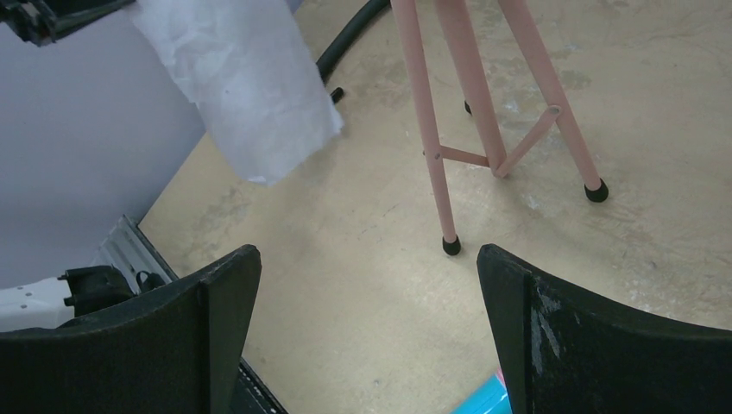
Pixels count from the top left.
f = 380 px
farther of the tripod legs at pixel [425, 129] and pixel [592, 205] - pixel [592, 205]
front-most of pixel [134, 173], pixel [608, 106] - pixel [608, 106]
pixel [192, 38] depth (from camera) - 0.373 m
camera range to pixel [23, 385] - 0.052 m
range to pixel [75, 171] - 0.655 m
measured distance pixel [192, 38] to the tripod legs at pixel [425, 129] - 0.266 m
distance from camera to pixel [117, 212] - 0.738 m
